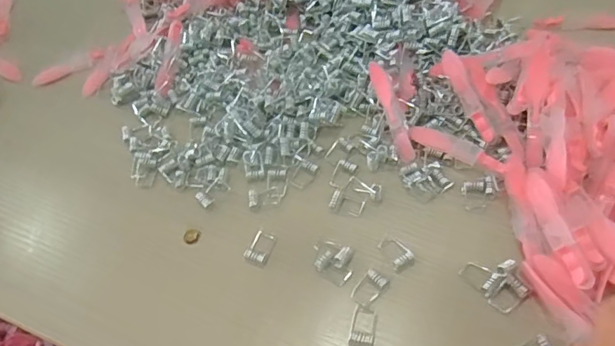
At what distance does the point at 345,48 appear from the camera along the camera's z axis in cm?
44.0

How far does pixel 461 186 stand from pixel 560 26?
20.5 centimetres

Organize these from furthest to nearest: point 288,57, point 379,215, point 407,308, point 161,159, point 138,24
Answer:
point 138,24
point 288,57
point 161,159
point 379,215
point 407,308

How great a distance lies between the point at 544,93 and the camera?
347 mm

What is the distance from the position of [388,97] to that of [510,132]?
9.0 centimetres

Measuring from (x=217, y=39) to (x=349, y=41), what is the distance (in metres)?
0.12

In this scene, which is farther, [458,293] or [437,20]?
[437,20]

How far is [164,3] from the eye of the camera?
0.50 metres

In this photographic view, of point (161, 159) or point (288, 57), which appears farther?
point (288, 57)

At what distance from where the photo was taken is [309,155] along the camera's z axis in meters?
0.38

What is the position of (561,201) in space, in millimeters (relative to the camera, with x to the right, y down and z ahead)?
(158, 18, 317)

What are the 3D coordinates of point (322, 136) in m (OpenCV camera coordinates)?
(0.012, -0.028, 0.391)

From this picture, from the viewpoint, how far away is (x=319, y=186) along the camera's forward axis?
36.5cm

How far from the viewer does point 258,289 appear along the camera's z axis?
323mm

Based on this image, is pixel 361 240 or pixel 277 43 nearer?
pixel 361 240

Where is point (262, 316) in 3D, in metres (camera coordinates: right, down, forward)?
(-0.028, 0.087, 0.310)

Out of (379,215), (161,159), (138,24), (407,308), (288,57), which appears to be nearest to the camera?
(407,308)

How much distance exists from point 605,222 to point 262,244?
0.695 feet

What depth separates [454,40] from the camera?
0.41m

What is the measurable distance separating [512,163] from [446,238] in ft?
0.22

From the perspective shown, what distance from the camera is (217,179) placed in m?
0.37

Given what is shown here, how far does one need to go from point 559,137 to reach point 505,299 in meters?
0.11

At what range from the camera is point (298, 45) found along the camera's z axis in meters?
0.45
